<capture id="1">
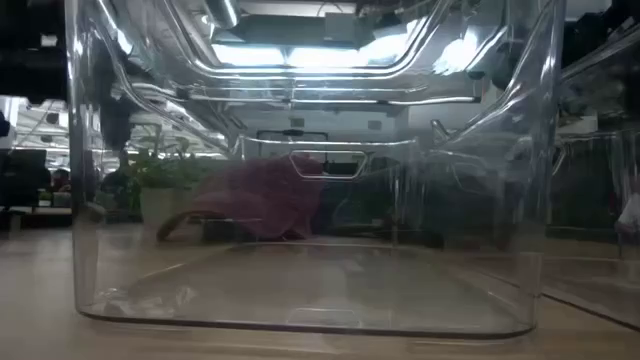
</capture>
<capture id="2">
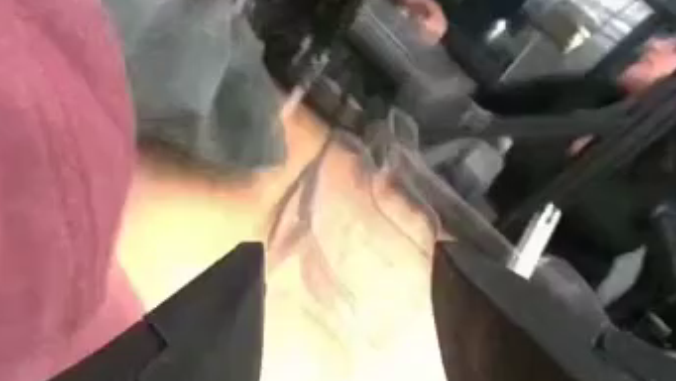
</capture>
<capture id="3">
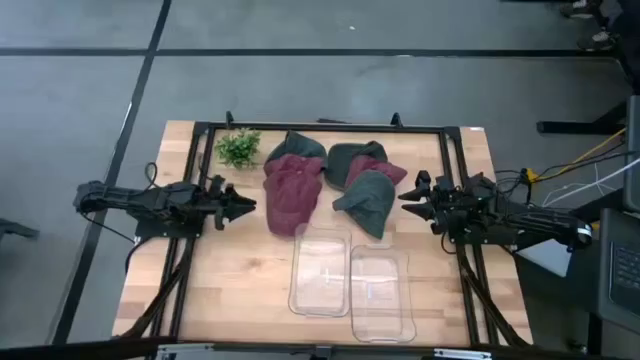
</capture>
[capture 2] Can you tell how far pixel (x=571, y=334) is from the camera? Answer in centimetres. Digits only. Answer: 7.5
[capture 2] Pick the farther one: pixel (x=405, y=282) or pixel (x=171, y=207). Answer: pixel (x=405, y=282)
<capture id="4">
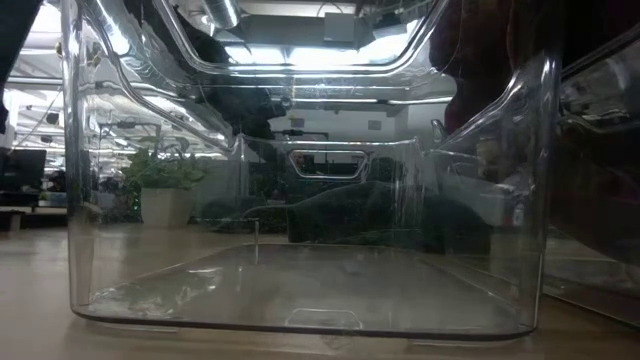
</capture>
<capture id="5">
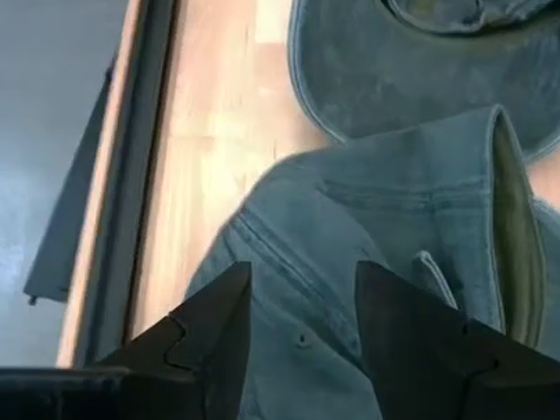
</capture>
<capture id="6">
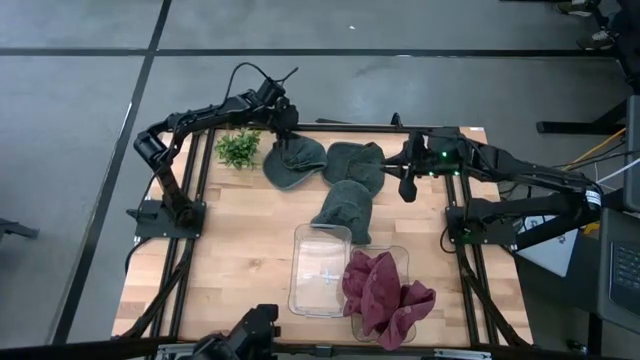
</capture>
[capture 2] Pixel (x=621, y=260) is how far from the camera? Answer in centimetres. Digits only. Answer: 153.8
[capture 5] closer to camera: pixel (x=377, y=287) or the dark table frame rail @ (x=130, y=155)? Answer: pixel (x=377, y=287)
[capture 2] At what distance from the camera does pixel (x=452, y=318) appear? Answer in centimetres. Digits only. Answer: 9.8
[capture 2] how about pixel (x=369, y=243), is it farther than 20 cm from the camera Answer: yep
